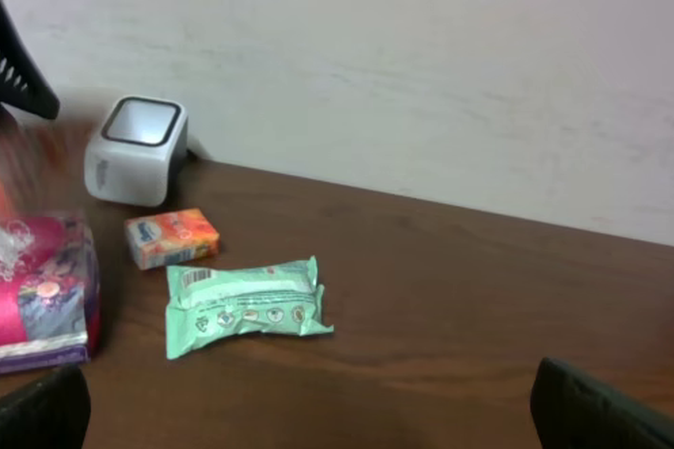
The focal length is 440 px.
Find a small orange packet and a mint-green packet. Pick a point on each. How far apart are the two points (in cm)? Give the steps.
Small orange packet: pixel (174, 238), depth: about 39.0 cm
Mint-green packet: pixel (263, 299), depth: about 32.8 cm
Offset across the image: about 9.7 cm
Depth offset = 39.0 - 32.8 = 6.2 cm
Straight-line distance = sqrt(offset across the image^2 + depth offset^2) = sqrt(9.7^2 + 6.2^2) = 11.5 cm
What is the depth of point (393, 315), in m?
0.39
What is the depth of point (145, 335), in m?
0.32
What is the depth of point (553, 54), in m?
0.51
